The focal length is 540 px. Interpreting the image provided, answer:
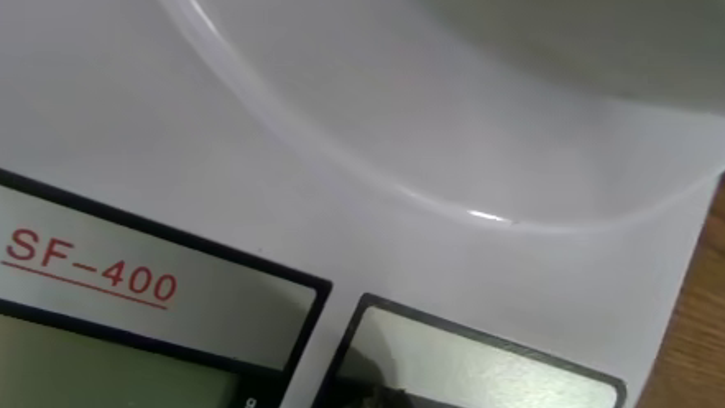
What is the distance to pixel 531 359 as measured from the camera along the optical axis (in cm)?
10.6

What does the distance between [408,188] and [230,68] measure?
3.5 cm

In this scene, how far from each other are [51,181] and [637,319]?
11.5 centimetres

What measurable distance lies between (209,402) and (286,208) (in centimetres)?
3.5

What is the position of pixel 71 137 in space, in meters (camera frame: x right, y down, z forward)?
(-0.041, -0.009, 0.077)

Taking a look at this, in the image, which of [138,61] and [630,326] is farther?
[630,326]

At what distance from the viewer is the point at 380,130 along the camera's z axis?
3.65 inches

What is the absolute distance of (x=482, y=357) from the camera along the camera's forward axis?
10.2 cm

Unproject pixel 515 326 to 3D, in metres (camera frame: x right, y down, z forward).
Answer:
(0.031, 0.024, 0.104)

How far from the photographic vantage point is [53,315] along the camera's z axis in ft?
0.26

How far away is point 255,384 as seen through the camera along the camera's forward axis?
0.294 ft

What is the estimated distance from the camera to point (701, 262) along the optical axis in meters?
0.15

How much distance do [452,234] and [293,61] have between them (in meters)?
0.04

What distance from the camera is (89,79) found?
77 millimetres

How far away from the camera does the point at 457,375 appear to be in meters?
0.10

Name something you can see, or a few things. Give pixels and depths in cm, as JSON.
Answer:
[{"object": "grey display", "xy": [46, 390], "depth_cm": 8.0}]

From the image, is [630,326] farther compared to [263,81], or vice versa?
[630,326]
